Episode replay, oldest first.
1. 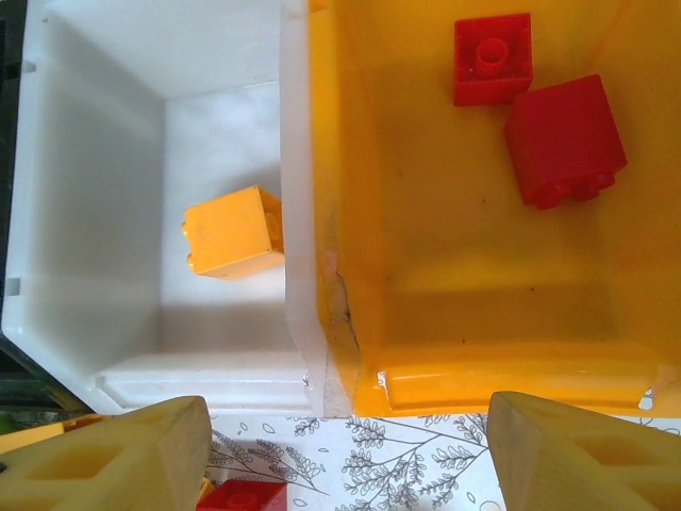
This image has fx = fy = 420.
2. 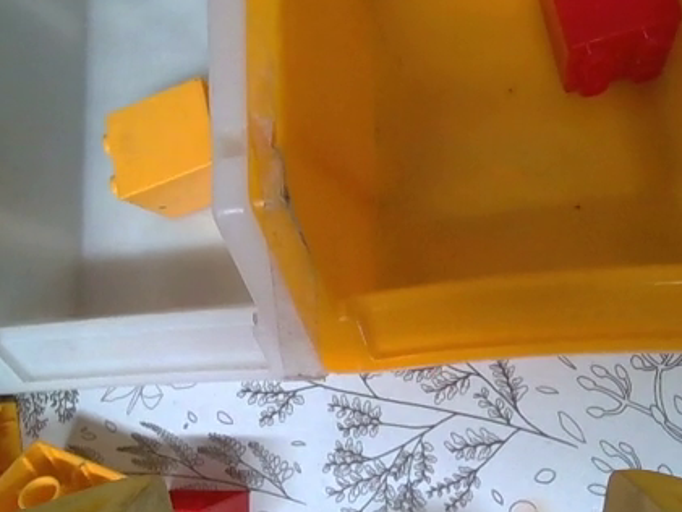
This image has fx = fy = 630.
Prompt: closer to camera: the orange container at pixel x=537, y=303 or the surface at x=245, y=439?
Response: orange container at pixel x=537, y=303

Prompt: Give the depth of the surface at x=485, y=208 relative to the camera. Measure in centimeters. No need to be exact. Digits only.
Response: 21

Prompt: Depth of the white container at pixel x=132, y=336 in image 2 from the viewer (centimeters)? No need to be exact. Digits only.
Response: 20

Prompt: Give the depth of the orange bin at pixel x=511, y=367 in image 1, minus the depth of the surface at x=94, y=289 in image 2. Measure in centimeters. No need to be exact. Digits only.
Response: -11

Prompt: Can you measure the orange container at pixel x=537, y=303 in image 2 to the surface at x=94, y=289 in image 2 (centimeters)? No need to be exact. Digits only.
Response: 17

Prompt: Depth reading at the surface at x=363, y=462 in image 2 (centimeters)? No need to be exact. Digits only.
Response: 21

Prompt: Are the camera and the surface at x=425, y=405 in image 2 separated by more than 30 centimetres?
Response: No.

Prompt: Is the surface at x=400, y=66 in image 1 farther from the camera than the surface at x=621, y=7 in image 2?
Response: Yes.

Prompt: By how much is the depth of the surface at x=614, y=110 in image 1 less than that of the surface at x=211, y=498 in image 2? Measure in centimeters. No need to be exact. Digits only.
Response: 5

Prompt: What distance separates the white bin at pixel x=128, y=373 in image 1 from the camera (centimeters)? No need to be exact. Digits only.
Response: 17

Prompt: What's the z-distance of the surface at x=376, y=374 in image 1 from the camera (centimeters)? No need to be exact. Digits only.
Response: 15

